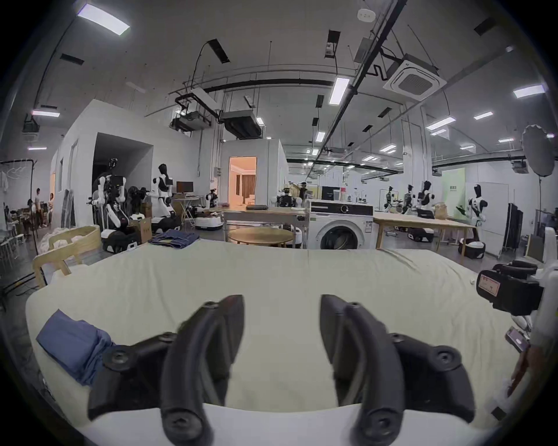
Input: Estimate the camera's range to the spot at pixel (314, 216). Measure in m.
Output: About 1.386 m
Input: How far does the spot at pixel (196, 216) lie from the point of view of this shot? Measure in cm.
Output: About 415.8 cm
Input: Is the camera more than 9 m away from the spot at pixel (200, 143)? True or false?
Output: False
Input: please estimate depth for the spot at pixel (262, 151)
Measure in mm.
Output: About 6133 mm
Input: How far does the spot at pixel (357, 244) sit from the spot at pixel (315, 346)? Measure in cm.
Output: About 129.2 cm
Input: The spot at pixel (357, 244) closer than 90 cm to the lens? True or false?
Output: False
